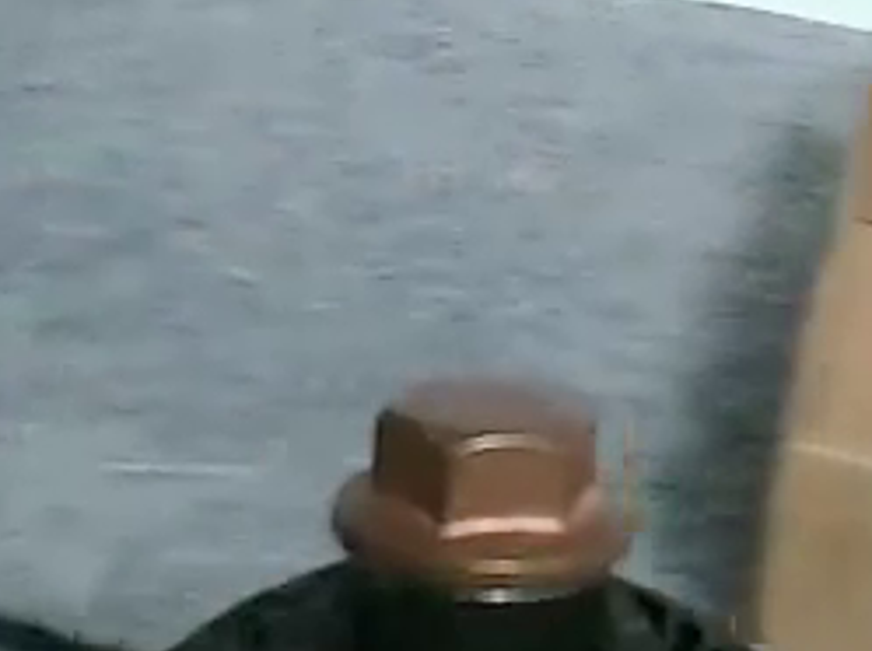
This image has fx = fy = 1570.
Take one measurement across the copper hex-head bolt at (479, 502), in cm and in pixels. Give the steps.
True span ~ 1.6 cm
Edges: (479, 383), (479, 593)
Span in the image = 593 - 383 = 210 px
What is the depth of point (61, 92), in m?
0.427
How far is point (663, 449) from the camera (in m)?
0.312
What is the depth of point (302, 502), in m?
0.299
